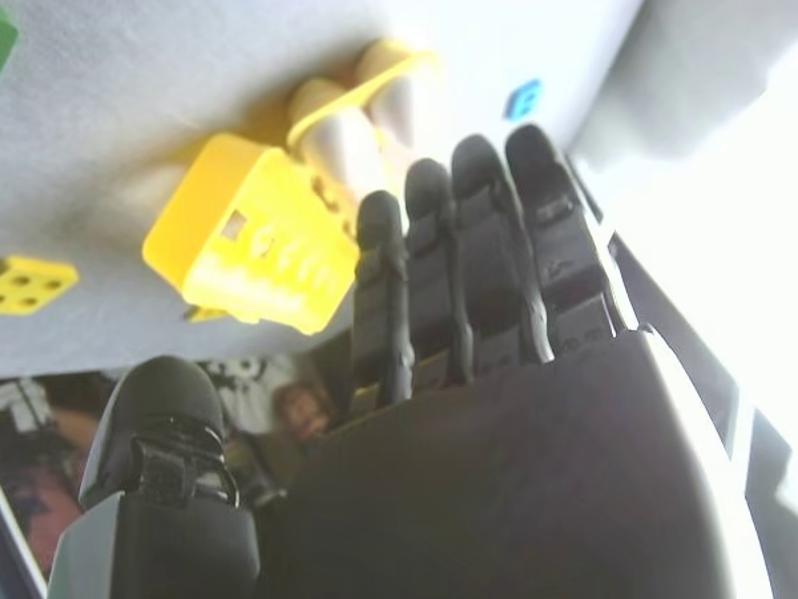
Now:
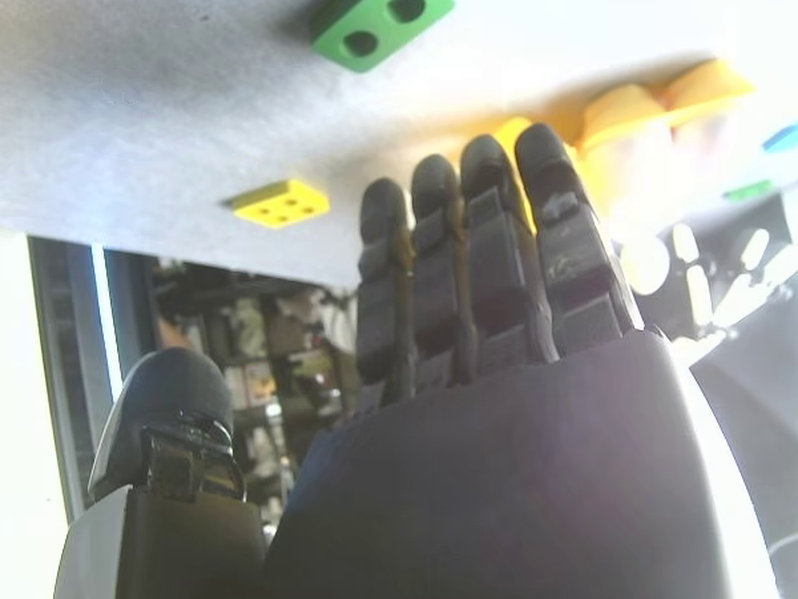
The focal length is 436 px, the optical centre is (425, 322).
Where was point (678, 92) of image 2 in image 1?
[360, 72]
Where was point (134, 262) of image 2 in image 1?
out of view
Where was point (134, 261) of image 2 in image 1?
out of view
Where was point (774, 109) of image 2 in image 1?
[493, 74]
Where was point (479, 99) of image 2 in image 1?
[158, 123]
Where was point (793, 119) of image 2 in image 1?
[521, 80]
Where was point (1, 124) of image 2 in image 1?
out of view
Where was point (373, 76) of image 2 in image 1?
[6, 124]
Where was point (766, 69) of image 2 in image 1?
[447, 37]
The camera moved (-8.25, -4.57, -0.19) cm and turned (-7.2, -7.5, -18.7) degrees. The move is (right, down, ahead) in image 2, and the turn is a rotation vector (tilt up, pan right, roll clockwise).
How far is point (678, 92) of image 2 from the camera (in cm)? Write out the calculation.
In image 1: (360, 72)
Lens distortion: small
Without the rotation = (360, 72) rotated by (7.2, 7.5, 18.7) degrees = (514, -6)
Disparity in x = 514 - 678 = -164 px
Pixels from centre = 514 - 425 = 89 px
Depth = (focal length * move right - pixels from centre * move ahead) / disparity = (436 * (-8.25) - 89 * (-0.19)) / (-164) = (-3597 - (-16.91)) / (-164) = -3580.09 / (-164) = 21.8 cm
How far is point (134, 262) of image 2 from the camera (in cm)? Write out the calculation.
In image 1: out of view, so can't triangulate
Depth by eye: about 47.5 cm
